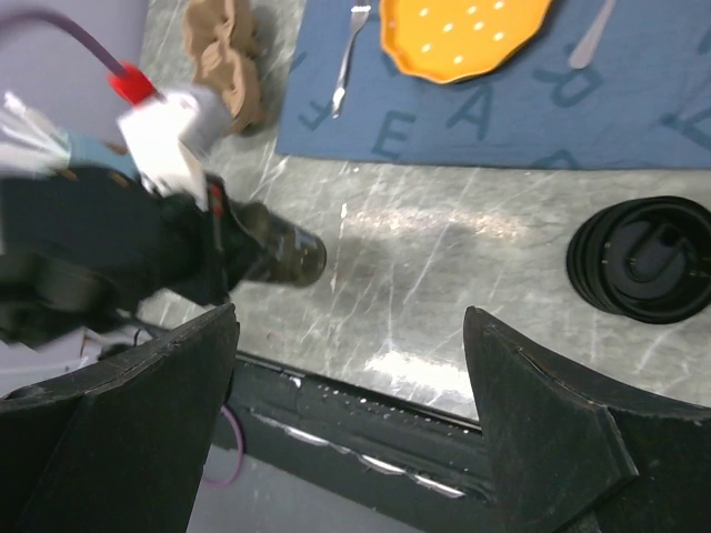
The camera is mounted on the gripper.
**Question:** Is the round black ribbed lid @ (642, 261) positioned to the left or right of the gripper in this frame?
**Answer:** Right.

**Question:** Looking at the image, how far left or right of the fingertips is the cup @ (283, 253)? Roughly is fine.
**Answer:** Left: 7 cm.

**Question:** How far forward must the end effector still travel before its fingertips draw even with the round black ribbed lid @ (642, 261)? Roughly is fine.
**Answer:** 13 cm.

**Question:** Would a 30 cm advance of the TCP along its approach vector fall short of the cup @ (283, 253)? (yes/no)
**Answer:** No.

